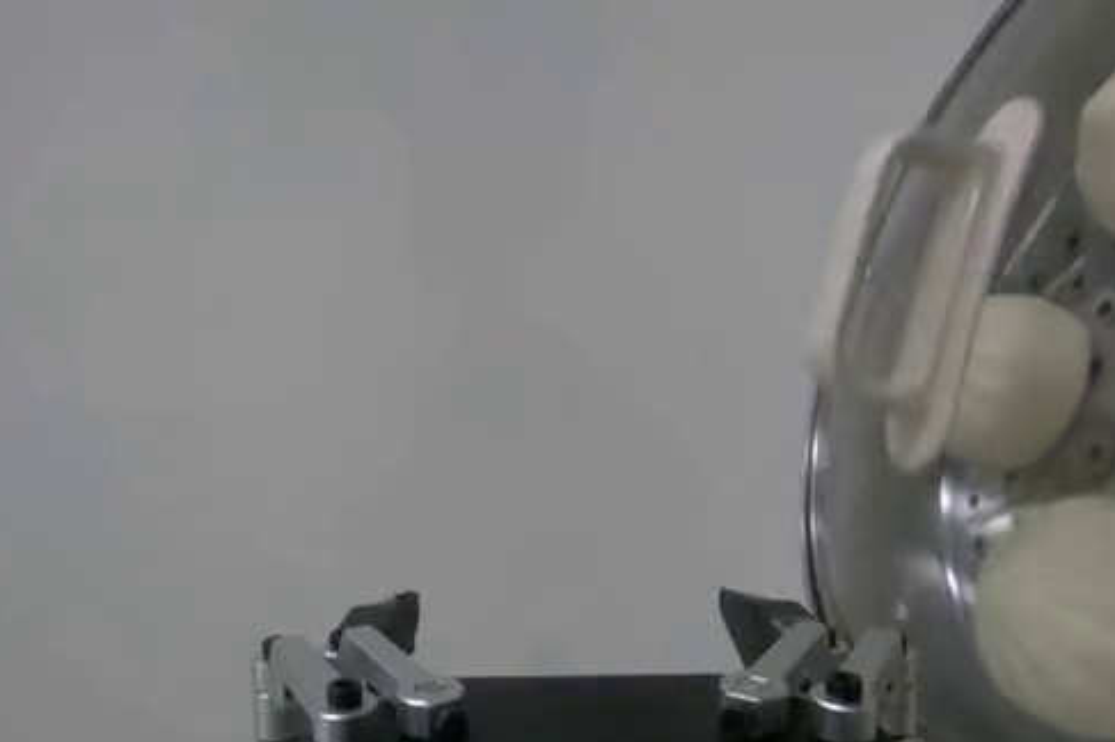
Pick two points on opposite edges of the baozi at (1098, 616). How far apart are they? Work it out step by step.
Physical size ≈ 7.8 cm
Opposite edges: (1098, 498), (1098, 738)
Apparent size = 738 - 498 = 240 px
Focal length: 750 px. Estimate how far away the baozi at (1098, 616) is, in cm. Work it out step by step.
Depth = focal length · physical size / apparent size = 750 · 7.8 / 240 = 24.4 cm
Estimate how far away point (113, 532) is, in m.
0.632
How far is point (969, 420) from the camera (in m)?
0.318
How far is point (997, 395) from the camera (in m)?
0.308
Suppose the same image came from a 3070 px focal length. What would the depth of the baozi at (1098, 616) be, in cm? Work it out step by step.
Depth = focal length · physical size / apparent size = 3070 · 7.8 / 240 = 99.8 cm
